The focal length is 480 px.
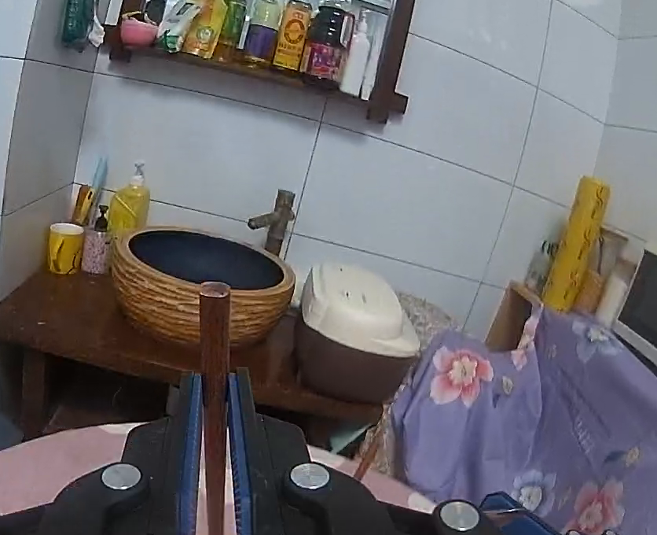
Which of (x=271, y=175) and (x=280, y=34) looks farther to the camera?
(x=271, y=175)

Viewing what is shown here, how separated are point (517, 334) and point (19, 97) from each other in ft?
4.593

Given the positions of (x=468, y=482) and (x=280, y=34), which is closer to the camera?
(x=468, y=482)

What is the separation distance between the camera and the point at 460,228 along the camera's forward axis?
1357mm

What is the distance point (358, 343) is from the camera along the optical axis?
83.7cm

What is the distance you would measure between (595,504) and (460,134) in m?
0.976

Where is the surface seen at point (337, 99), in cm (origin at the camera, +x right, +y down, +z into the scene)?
(3.4, -40.7, 113.5)

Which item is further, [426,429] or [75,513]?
[426,429]

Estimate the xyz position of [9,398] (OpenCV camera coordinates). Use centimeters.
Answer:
(-71.6, 31.2, 89.9)

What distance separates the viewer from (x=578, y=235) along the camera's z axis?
1186 millimetres

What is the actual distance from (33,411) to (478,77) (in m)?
1.380

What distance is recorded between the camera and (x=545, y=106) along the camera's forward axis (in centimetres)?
128.8

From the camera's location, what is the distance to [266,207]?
4.069 feet

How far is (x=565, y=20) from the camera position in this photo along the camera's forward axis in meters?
1.215

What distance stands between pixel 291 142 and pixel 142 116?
15.26 inches

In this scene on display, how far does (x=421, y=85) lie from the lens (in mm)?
1211

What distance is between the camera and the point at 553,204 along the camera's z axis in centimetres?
138.9
